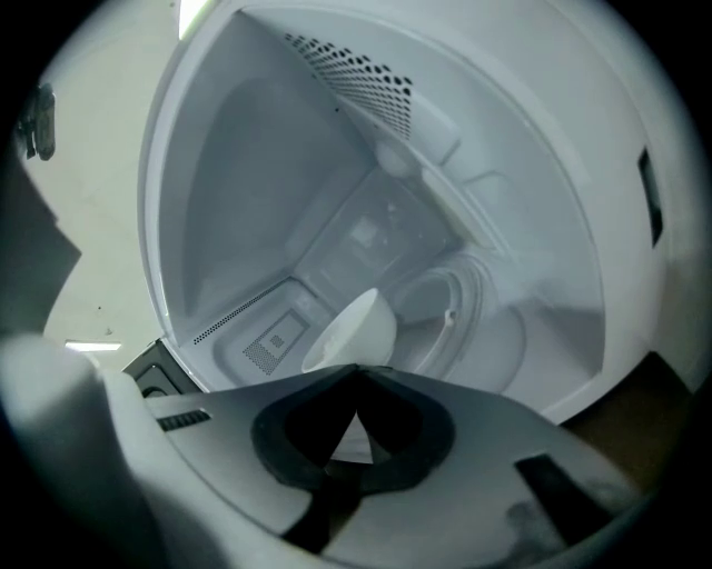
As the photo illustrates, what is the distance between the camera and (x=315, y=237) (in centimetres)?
30.3

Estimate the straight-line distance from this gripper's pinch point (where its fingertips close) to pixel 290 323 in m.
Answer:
0.236

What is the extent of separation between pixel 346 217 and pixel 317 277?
14.2cm

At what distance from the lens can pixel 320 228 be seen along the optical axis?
29.2 centimetres

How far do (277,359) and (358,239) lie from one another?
25.1 centimetres

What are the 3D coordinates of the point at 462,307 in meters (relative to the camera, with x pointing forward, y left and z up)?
(0.113, -0.078, -0.019)

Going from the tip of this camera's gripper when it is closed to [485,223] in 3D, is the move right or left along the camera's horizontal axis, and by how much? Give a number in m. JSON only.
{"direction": "right", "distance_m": 0.070}

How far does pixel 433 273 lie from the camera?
7.71 inches

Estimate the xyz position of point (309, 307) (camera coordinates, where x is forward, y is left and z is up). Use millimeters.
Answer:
(347, 102, -53)

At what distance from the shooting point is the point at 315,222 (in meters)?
0.259

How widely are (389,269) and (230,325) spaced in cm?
27.8

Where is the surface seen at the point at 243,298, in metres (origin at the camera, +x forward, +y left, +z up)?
(0.227, 0.175, -0.025)

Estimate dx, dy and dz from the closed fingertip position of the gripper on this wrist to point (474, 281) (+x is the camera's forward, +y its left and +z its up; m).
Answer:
(0.013, -0.101, 0.053)

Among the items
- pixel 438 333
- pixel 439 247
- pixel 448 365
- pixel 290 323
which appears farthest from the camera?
pixel 290 323

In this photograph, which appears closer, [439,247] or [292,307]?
[439,247]

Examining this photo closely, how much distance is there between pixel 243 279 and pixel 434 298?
0.229m

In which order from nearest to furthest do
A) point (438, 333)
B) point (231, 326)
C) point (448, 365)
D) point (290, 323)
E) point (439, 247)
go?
point (448, 365)
point (438, 333)
point (231, 326)
point (439, 247)
point (290, 323)

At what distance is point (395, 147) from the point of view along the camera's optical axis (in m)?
0.083

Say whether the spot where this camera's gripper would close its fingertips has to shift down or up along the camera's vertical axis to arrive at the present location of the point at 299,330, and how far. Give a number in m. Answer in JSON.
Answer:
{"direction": "down", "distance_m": 0.042}

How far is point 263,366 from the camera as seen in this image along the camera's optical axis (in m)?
0.220

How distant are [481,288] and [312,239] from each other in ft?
0.897

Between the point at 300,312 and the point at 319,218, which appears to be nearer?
the point at 319,218

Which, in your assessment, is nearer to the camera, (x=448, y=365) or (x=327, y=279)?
(x=448, y=365)

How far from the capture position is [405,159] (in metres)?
0.089

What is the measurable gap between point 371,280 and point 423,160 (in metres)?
0.267

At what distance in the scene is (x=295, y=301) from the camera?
0.333 metres

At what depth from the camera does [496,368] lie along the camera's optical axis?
0.062 m
